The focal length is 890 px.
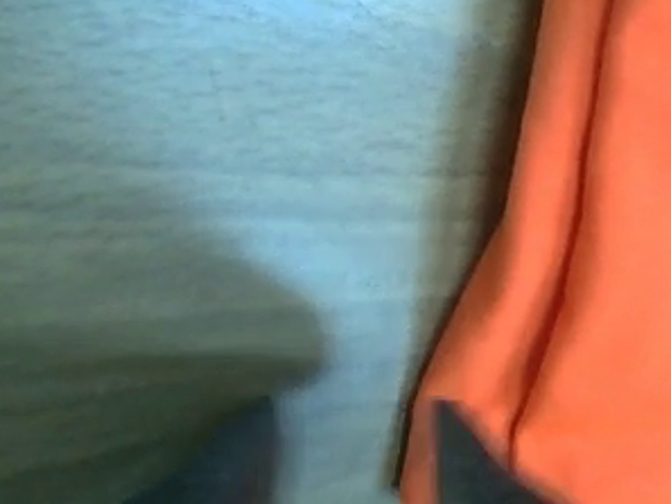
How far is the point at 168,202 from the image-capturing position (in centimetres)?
13.4

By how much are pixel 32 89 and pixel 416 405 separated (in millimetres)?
90

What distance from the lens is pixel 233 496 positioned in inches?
3.88

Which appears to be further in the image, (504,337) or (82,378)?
(504,337)

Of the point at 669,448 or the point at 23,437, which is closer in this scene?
the point at 23,437

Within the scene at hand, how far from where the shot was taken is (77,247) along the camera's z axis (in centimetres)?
12.9

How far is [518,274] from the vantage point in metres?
0.157

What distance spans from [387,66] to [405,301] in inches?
1.68

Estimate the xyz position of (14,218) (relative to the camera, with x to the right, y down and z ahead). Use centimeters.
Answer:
(-4.3, -0.4, 12.3)

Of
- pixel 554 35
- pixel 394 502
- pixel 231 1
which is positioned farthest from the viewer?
pixel 394 502

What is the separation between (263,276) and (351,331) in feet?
0.071

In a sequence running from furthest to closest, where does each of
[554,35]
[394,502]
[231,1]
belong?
1. [394,502]
2. [554,35]
3. [231,1]

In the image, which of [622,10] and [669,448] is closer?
[622,10]

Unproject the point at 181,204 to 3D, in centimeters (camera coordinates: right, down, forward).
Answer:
(-2.3, -0.7, 13.5)

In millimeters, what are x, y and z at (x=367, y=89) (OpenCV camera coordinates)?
(5, -26, 146)

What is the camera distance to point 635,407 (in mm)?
171

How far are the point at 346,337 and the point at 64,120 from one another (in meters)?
0.062

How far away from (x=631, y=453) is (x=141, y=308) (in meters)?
0.104

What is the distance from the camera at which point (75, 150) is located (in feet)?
0.409

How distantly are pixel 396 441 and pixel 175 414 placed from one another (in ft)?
0.157

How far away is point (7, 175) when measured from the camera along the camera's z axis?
4.77 inches

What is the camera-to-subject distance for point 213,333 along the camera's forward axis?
0.144 m

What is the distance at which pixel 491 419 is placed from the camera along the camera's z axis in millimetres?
166
